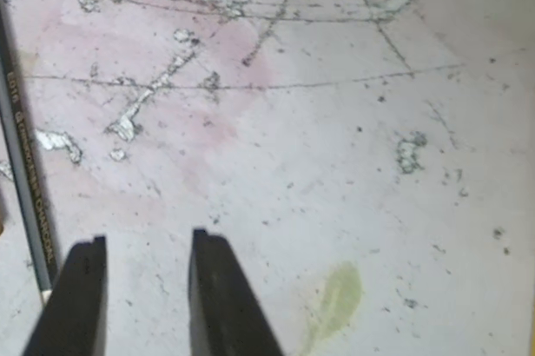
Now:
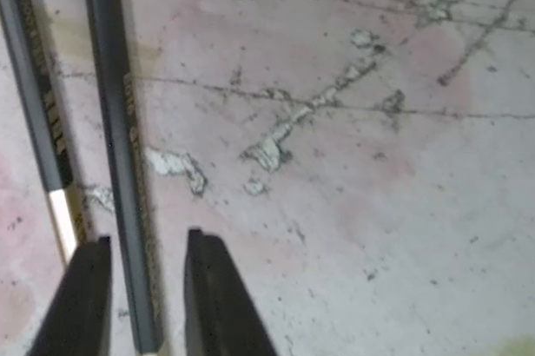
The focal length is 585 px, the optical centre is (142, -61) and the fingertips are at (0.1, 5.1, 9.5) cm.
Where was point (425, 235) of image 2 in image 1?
[252, 184]
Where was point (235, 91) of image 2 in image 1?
[94, 81]
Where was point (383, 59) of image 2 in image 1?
[199, 49]
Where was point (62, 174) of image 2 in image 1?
out of view
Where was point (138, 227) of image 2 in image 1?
[29, 188]
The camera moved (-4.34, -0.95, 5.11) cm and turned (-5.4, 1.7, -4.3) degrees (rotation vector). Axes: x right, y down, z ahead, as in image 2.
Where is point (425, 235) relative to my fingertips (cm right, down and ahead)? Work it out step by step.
In image 1: (252, 184)
Lens distortion: small
With the camera's turn undone = (252, 184) rotated by (5.4, -1.7, 4.3) degrees = (215, 127)
Shift in x = 215 - 425 = -210 px
Pixels from centre = 215 - 142 = 73 px
Depth = (focal length × move right - pixels from centre × move ahead) / shift = (585 × (-4.34) - 73 × 5.11) / (-210) = (-2538.9 - 373.03) / (-210) = -2911.93 / (-210) = 13.9 cm
Right of the camera ≈ 6.7 cm
Down from the camera ≈ 6.6 cm
From the fingertips = (right, down, depth) - fingertips = (6.7, 6.6, 13.9) - (0.1, 5.1, 9.5) = (6.6, 1.5, 4.4) cm
Between the fingers? no
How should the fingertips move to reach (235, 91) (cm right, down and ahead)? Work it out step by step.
In image 1: (94, 81)
Lens distortion: small
With the camera's turn undone = (94, 81) rotated by (5.4, -1.7, 4.3) degrees = (69, 20)
Shift in x = 69 - 235 = -166 px
Pixels from centre = 69 - 142 = -73 px
Depth = (focal length × move right - pixels from centre × move ahead) / shift = (585 × (-4.34) - (-73) × 5.11) / (-166) = (-2538.9 - (-373.03)) / (-166) = -2165.87 / (-166) = 13.0 cm
Right of the camera ≈ 2.1 cm
Down from the camera ≈ 3.2 cm
From the fingertips = (right, down, depth) - fingertips = (2.1, 3.2, 13.0) - (0.1, 5.1, 9.5) = (2.0, -1.9, 3.5) cm
Between the fingers? no
